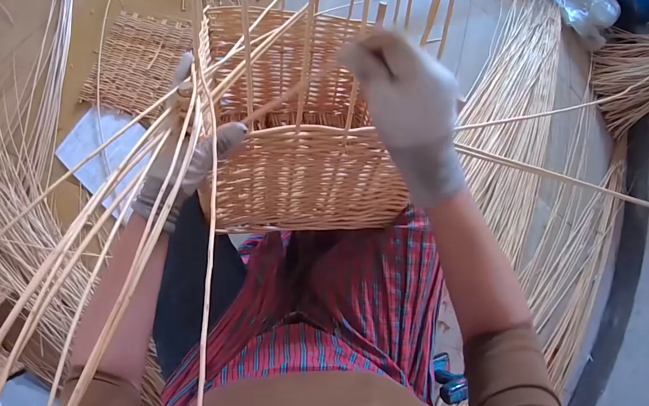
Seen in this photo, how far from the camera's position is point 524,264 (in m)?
1.040

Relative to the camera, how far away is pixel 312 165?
0.445 m

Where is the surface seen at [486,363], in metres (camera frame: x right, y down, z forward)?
(0.168, 0.149, 0.294)

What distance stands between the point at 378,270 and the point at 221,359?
0.271 m

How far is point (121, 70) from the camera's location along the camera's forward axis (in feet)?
2.591

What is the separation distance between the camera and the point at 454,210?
29.6 cm

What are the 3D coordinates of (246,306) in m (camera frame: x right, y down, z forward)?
(-0.113, 0.153, 0.494)

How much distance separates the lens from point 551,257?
1.068m

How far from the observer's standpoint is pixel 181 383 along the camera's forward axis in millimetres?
428

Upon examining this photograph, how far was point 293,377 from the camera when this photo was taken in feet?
0.888

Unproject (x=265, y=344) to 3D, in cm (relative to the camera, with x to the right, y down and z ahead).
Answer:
(-8.1, 20.4, 47.3)

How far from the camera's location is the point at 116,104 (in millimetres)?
794

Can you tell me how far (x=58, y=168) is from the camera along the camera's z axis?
2.413ft
